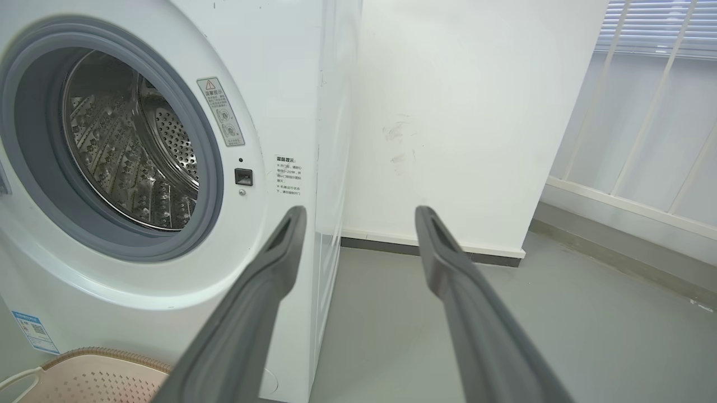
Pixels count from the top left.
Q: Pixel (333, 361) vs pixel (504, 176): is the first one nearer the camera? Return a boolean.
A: True
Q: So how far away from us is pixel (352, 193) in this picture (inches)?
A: 40.2 inches.
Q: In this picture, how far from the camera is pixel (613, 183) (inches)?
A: 52.8 inches.
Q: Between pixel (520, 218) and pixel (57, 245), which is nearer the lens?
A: Pixel (57, 245).
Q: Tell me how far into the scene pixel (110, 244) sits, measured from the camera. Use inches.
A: 17.2 inches.
